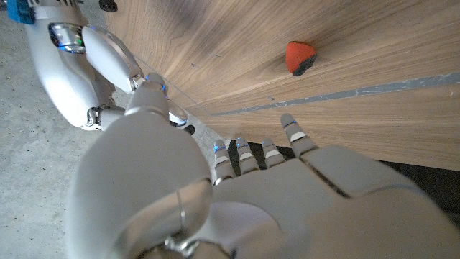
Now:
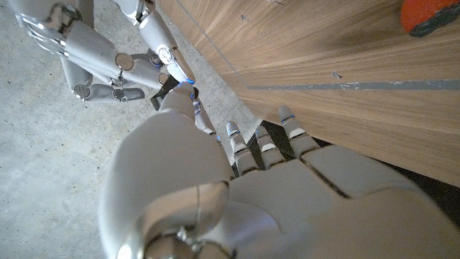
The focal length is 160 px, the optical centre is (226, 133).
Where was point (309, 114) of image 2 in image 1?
[263, 127]
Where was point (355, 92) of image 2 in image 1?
[286, 107]
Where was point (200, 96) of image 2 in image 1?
hidden
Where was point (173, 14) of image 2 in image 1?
hidden
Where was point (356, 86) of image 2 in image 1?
[285, 103]
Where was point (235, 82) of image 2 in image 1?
[198, 112]
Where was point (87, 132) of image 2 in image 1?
[47, 195]
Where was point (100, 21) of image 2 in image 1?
hidden
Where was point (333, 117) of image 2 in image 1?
[280, 127]
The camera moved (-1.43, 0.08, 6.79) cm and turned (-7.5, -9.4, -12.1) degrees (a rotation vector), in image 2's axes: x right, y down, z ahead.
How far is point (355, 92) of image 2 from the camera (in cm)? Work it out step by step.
In image 1: (286, 107)
Lens distortion: small
With the camera's turn undone = (286, 107) rotated by (7.5, 9.4, 12.1) degrees = (327, 100)
Disparity in x = 327 - 355 = -28 px
Pixels from centre = 327 - 226 = 101 px
Depth = (focal length * move right - pixels from centre * move ahead) / disparity = (160 * (-1.43) - 101 * 6.79) / (-28) = (-228.8 - 685.79) / (-28) = -914.59 / (-28) = 32.7 cm
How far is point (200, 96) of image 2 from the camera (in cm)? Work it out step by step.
In image 1: hidden, so can't triangulate
Depth by eye ≈ 88.3 cm
